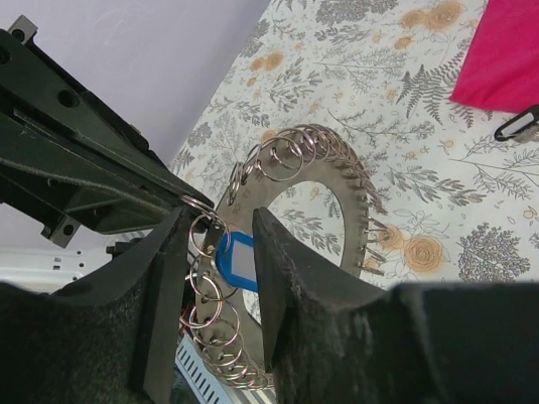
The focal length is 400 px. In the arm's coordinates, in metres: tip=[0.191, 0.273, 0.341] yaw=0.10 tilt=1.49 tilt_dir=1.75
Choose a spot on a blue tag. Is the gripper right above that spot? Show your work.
Blue tag: at (234, 257)
Spot straight below the gripper: (472, 338)
Offset right in the picture ≈ -0.016 m
Offset up in the picture ≈ -0.005 m, after correcting for the viewing angle (in raw pixels, the point is above the landing spot)
Picture right, in the arm's axes = (cos(yaw), sin(yaw)) = (cos(0.10), sin(0.10)) = (0.995, 0.100)
Picture up, in the arm's axes = (-sin(yaw), cos(yaw)) = (-0.100, 0.995)
Move = offset right × picture right + offset up × picture up = -0.016 × (0.995, 0.100) + (-0.005) × (-0.100, 0.995) = (-0.015, -0.007) m
New position = tip + move = (0.191, 0.273) + (-0.015, -0.007) = (0.176, 0.266) m
Length of the move = √((-0.015)² + (-0.007)²) = 0.017 m
Lined up (within 0.02 m)? 0.017 < 0.02, so yes
